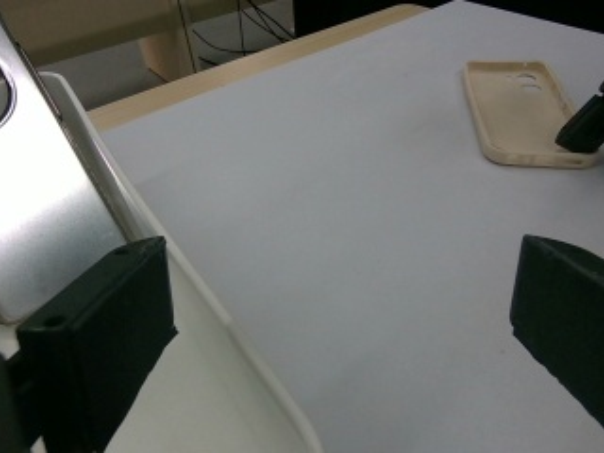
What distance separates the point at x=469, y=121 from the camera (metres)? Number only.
0.358
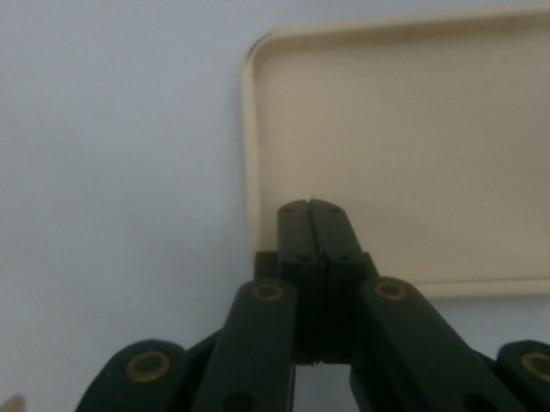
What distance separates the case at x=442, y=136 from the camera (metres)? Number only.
0.097
